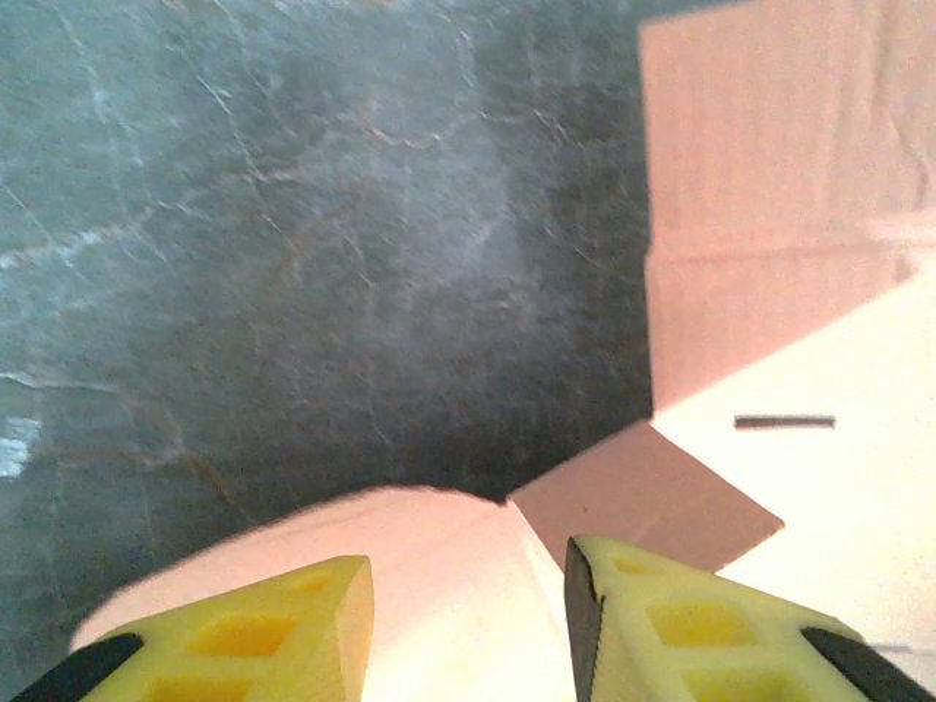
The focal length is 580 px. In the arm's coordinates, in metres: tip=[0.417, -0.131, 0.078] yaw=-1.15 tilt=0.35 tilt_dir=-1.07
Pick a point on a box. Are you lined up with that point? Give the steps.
Box: at (439, 584)
Where the gripper would land: (383, 392)
Offset right in the picture ≈ 0.015 m
Offset up in the picture ≈ -0.080 m
Picture right, in the arm's axes = (cos(yaw), sin(yaw)) = (cos(-1.15), sin(-1.15)) = (0.408, -0.913)
Picture up, in the arm's axes = (-sin(yaw), cos(yaw)) = (0.913, 0.408)
Move = offset right · picture right + offset up · picture up = 0.015 · (0.408, -0.913) + (-0.080) · (0.913, 0.408) = (-0.067, -0.046) m
Goal = tip + move = (0.417, -0.131) + (-0.067, -0.046) = (0.350, -0.177) m
Distance to move = √((-0.067)² + (-0.046)²) = 0.081 m
Lined up (within 0.02 m)? 0.081 ≥ 0.02, so no
